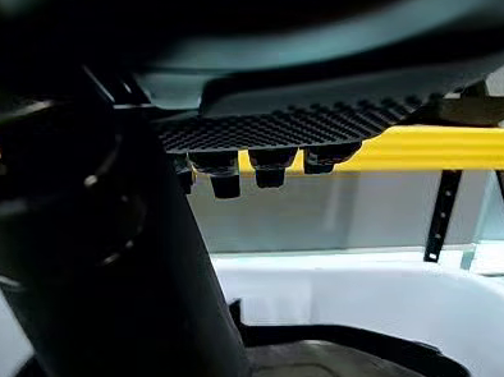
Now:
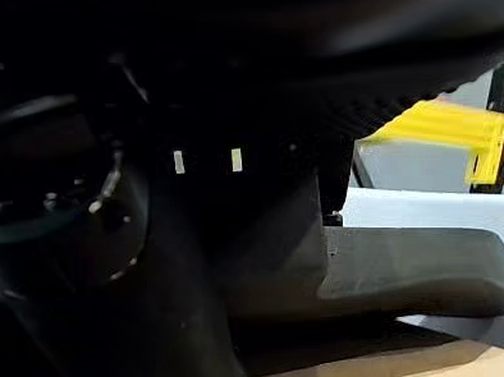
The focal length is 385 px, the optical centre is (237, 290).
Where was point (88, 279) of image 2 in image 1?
on the gripper
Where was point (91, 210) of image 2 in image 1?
on the gripper
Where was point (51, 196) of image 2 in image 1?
on the gripper
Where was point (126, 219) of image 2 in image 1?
on the gripper
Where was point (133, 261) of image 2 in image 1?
on the gripper
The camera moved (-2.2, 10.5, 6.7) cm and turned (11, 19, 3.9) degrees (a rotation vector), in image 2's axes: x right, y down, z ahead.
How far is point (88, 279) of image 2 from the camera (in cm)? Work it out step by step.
Match in image 1: it moves with the camera, so can't triangulate
Depth ~ 6.2 cm
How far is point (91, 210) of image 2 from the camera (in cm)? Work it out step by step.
Match in image 1: it moves with the camera, so can't triangulate
Depth ~ 5.7 cm
